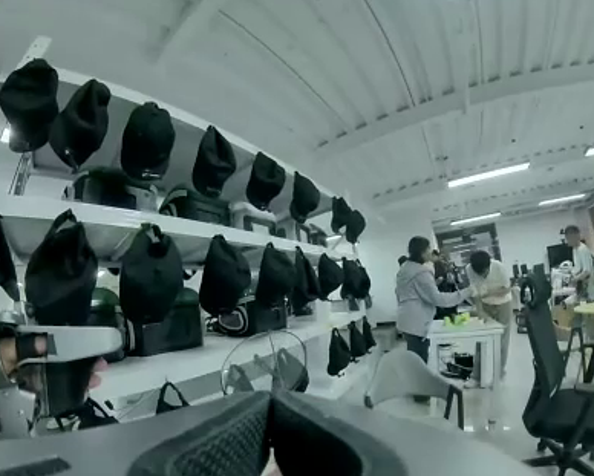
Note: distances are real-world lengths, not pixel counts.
- how far between the point at column 241, row 121 and the point at column 72, row 286
Reply in plain English.
- Close to 2.20 metres.
- Now determine: the point at column 239, row 166 or the point at column 320, row 112, which is farther from the camera? Reply in plain English.
- The farther one is the point at column 320, row 112.
- distance from camera to the point at column 332, row 129? Reply in plain English.
- 2.46 metres from the camera.
- Could you figure out which of the point at column 277, row 84 and the point at column 374, row 196 is farther away? Reply in plain English.
- The point at column 374, row 196, I'd say.
- How far does the point at column 241, row 121 lie from the point of view of this shot? Reply in plain English.
- Close to 2.15 metres.
